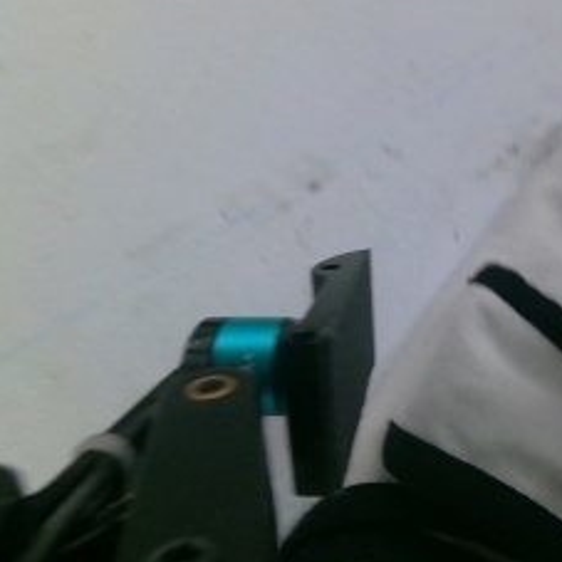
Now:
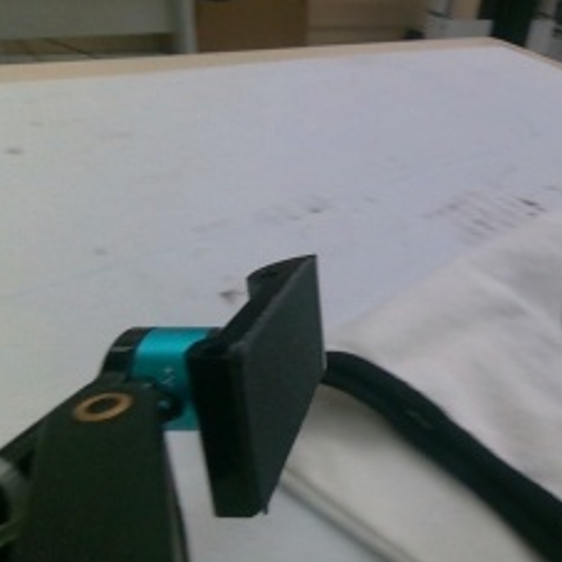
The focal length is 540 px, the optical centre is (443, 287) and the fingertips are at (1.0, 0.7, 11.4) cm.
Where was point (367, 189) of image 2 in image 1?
[385, 130]
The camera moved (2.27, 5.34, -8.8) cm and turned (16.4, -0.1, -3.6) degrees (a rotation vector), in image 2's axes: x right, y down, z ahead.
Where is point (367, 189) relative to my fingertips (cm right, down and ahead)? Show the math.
Same point in image 1: (385, 130)
Lens distortion: small
With the camera's turn undone = (385, 130) rotated by (-16.4, 0.1, 3.6) degrees = (393, 286)
Shift in y = 286 - 189 = 97 px
Pixels from centre = 286 - 287 = -1 px
Depth = (focal length × move down - pixels from centre × move ahead) / shift = (540 × 5.34 - (-1) × (-8.8)) / 97 = (2883.6 - 8.8) / 97 = 2874.8 / 97 = 29.6 cm
Right of the camera = (x - centre x) × depth / focal length = (367 - 443) × 29.6 / 540 = -4.2 cm
Down from the camera = (y - centre y) × depth / focal length = (189 - 287) × 29.6 / 540 = -5.4 cm
Offset = (right, down, depth) - fingertips = (-4.2, -5.4, 29.6) - (1.0, 0.7, 11.4) = (-5.2, -6.1, 18.2) cm
Between the fingers? no
